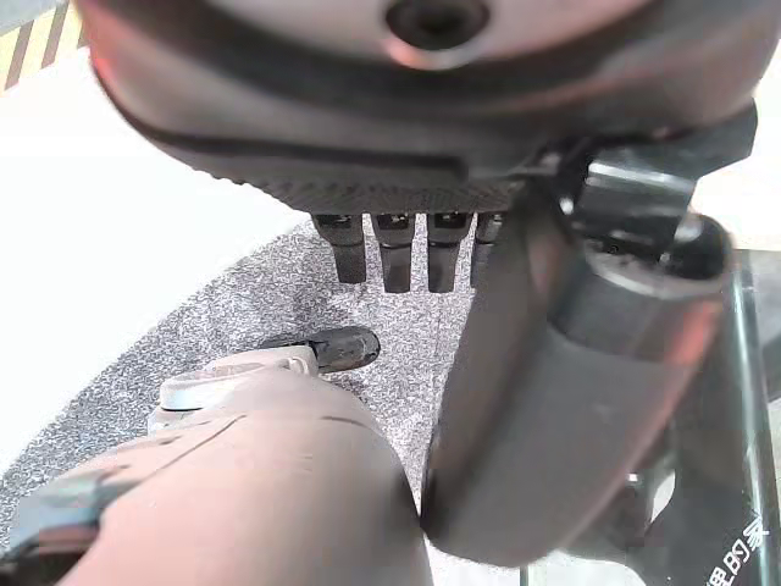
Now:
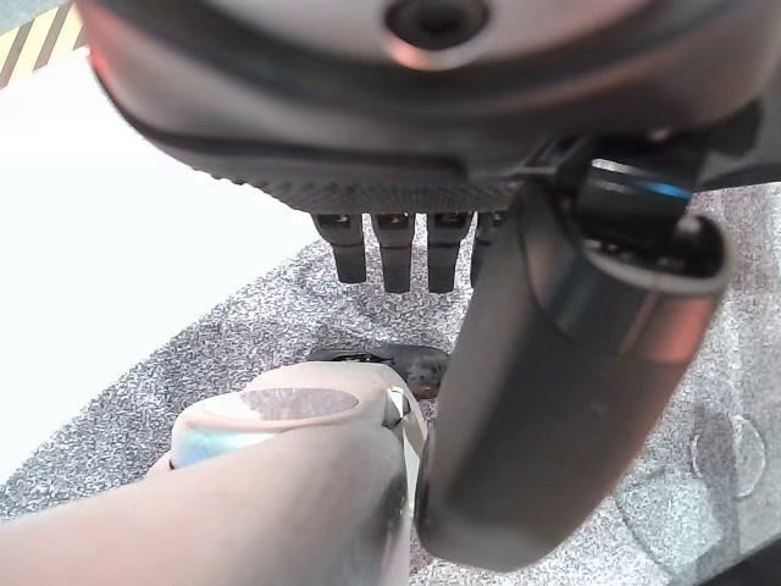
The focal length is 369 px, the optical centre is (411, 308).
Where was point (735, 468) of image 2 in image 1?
hidden
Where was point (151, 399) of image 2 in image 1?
[125, 394]
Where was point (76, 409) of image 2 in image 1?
[60, 408]
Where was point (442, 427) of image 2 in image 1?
on the gripper
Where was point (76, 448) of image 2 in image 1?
[63, 441]
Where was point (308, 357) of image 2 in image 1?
[257, 347]
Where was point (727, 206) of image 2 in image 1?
hidden
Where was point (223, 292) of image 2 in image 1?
[177, 299]
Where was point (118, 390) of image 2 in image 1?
[94, 389]
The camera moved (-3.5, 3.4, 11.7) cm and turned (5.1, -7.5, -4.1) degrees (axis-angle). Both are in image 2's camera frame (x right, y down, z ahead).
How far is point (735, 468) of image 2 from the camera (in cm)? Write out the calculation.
In image 1: hidden, so can't triangulate
Depth: about 49.3 cm
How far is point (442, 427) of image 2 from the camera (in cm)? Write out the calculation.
In image 1: it moves with the camera, so can't triangulate
Depth: about 8.4 cm
